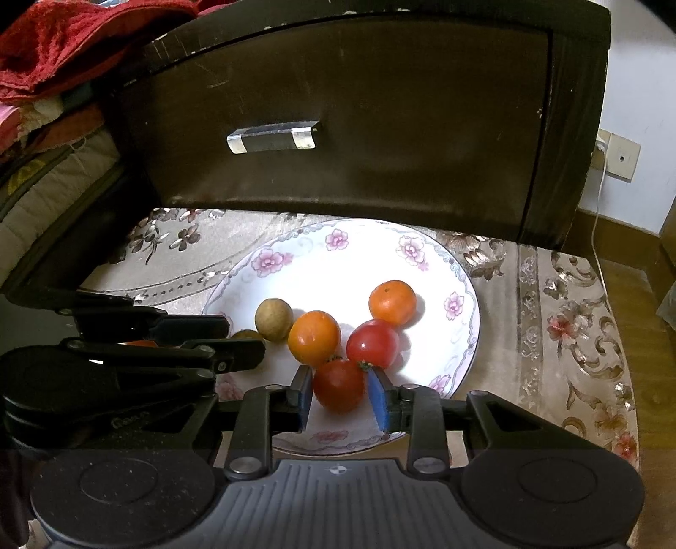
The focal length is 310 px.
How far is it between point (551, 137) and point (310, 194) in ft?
0.740

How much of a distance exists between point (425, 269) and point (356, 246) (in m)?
0.061

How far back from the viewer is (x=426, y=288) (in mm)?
210

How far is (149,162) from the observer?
329 millimetres

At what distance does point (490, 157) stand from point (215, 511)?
0.260m

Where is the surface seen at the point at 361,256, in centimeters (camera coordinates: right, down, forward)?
(1.6, -3.3, 24.4)

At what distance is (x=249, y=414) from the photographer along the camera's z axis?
77 mm

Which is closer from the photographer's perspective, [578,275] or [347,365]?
[347,365]

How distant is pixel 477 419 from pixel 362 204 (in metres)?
0.244

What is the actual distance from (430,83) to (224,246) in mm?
244

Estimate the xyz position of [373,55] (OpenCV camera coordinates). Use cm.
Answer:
(2.4, -17.6, 17.5)

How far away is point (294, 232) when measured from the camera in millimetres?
249

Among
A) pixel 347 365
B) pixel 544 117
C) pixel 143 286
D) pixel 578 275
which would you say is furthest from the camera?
pixel 143 286

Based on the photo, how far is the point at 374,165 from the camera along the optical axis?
0.822 ft

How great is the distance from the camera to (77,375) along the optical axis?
0.072 m

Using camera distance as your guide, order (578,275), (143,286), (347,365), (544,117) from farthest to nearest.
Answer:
1. (143,286)
2. (578,275)
3. (544,117)
4. (347,365)

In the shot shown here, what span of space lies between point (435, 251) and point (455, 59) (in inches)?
5.60

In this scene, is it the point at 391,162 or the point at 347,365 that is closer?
the point at 347,365

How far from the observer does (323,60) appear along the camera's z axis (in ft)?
0.617

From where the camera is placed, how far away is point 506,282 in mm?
219

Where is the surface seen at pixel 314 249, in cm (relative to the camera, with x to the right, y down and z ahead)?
(-2.2, -3.9, 25.1)

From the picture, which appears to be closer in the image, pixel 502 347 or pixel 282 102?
pixel 502 347

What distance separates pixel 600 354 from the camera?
0.162m
